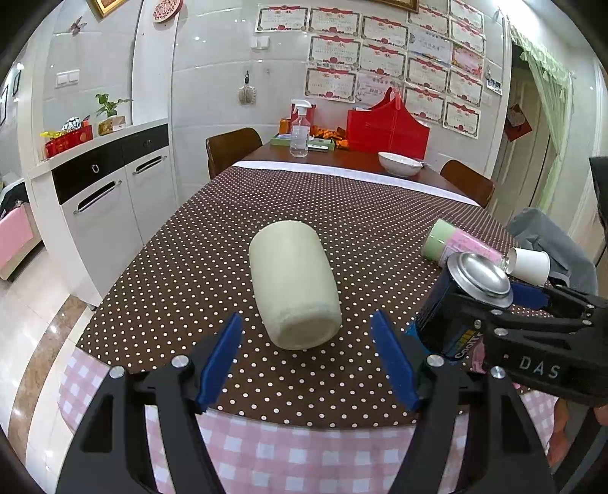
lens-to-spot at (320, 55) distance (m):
0.93
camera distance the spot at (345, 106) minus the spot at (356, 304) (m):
0.84
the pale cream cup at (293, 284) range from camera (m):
0.18
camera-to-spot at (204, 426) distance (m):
0.13
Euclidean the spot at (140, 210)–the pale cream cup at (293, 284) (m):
1.30
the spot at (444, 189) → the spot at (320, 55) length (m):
0.97
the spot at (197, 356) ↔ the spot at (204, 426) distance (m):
0.12
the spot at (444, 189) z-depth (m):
0.72
